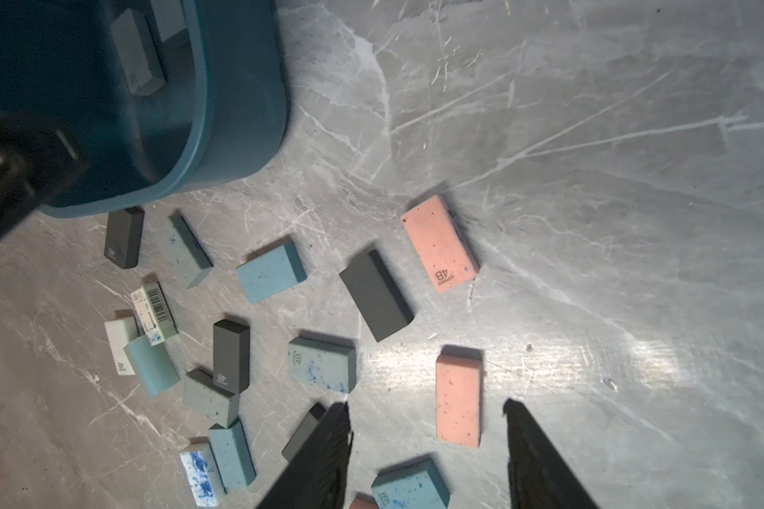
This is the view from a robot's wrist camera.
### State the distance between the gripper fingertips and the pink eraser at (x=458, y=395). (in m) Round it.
0.09 meters.

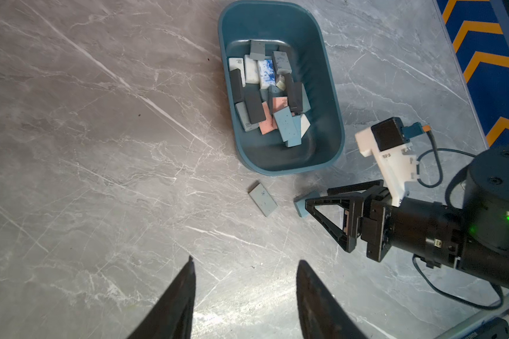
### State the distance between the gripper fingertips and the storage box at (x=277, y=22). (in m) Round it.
0.36 meters.

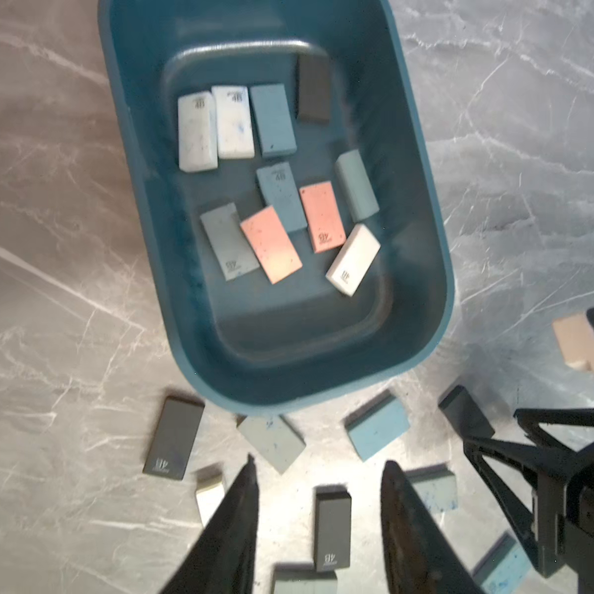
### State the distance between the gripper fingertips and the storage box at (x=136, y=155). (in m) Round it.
0.16 meters.

